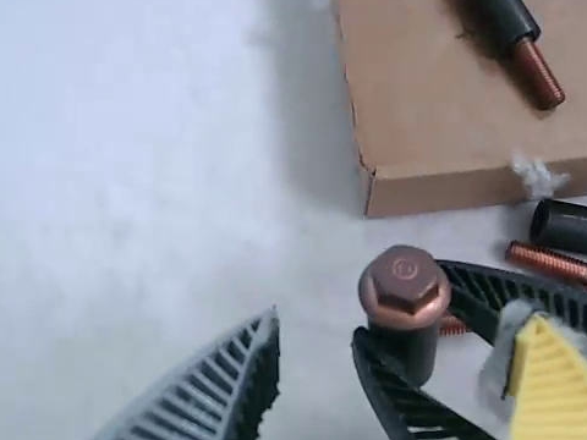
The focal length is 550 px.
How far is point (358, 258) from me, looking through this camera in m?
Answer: Estimated at 0.211 metres.
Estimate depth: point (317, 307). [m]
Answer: It's roughly 0.205 metres from the lens.
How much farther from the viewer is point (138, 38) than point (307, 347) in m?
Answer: Approximately 0.057 metres.
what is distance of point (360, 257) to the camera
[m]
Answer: Maybe 0.212 metres.
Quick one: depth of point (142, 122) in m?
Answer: Roughly 0.239 metres.
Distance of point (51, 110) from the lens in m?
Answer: Approximately 0.243 metres.
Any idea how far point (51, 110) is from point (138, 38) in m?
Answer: About 0.051 metres.
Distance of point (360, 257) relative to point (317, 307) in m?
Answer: Around 0.026 metres.
